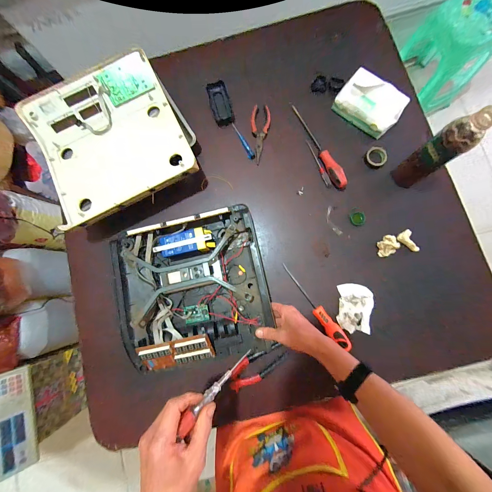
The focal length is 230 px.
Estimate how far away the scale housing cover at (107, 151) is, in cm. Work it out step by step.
Edges: (47, 167), (178, 108)
True size parallel to the image plane ≈ 34.9 cm
Size in pixels = √((178 - 47)² + (167 - 108)²) = 144 px
Depth = focal length · true size / size in pixels = 230 · 34.9 / 144 = 55.7 cm
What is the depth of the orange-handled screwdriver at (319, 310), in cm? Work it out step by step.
Edges: (282, 266), (351, 344)
True size parallel to the image plane ≈ 23.3 cm
Size in pixels = √((351 - 282)² + (344 - 266)²) = 104 px
Depth = focal length · true size / size in pixels = 230 · 23.3 / 104 = 51.5 cm
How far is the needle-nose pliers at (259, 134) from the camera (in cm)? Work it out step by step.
Edges: (257, 105), (257, 164)
True size parallel to the image plane ≈ 15.2 cm
Size in pixels = 164 - 105 = 59 px
Depth = focal length · true size / size in pixels = 230 · 15.2 / 59 = 59.3 cm
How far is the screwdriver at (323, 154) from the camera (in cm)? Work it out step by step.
Edges: (293, 105), (339, 190)
True size parallel to the image plane ≈ 23.9 cm
Size in pixels = √((339 - 293)² + (190 - 105)²) = 97 px
Depth = focal length · true size / size in pixels = 230 · 23.9 / 97 = 56.7 cm
